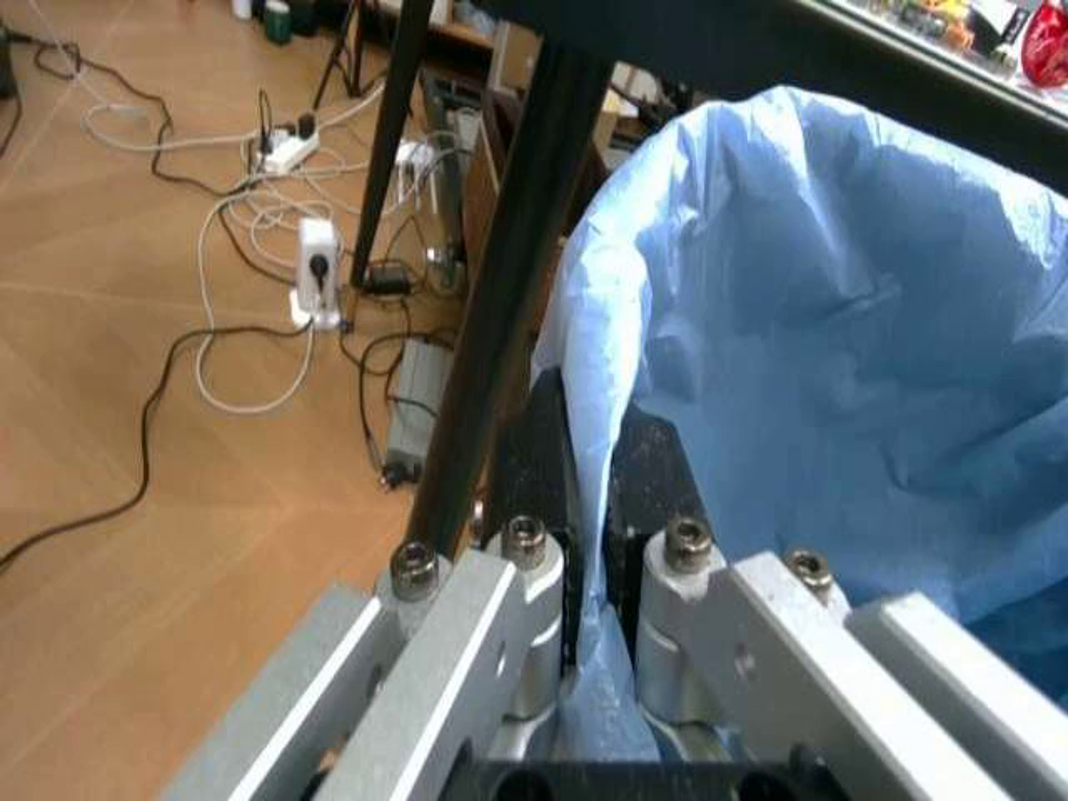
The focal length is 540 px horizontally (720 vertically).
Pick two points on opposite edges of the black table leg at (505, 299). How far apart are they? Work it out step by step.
True size ~ 4.0 cm
Edge pixels: (475, 290), (532, 308)
Size in pixels = sqrt((532 - 475)**2 + (308 - 290)**2) = 60 px
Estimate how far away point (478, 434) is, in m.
0.40
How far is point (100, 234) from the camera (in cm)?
110.3
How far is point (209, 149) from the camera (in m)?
1.41
